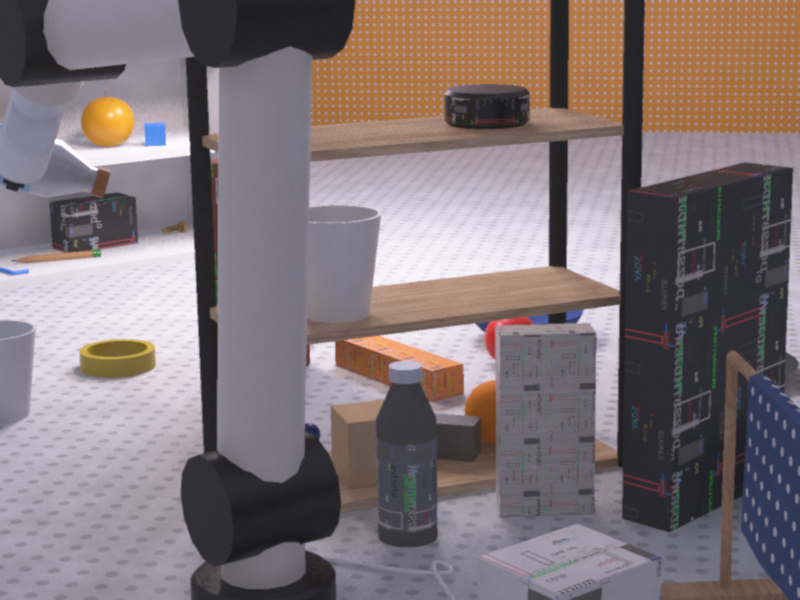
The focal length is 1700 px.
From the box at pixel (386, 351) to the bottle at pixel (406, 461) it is 0.53 metres.
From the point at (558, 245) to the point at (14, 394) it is 0.64 metres.
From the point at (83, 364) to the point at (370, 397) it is 0.38 metres.
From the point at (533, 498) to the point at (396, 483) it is 0.15 metres.
